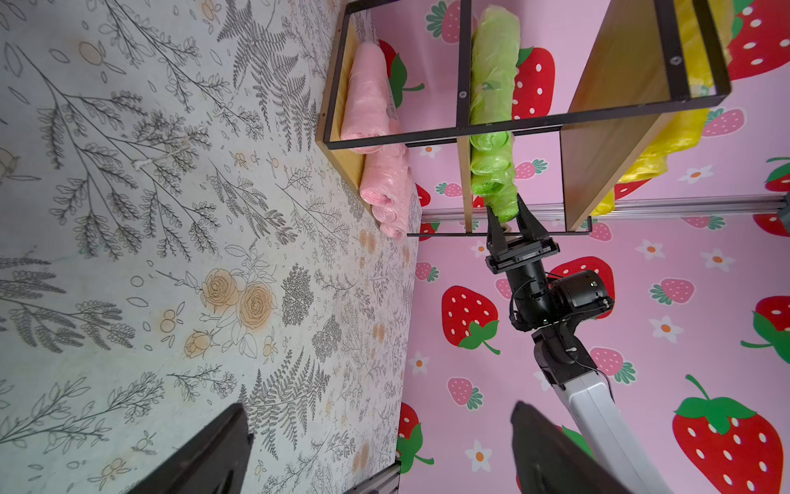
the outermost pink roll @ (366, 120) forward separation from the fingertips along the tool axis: 31.9 cm
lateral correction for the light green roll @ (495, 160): right 13.8 cm
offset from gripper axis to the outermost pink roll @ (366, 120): left 2.4 cm / up 7.4 cm
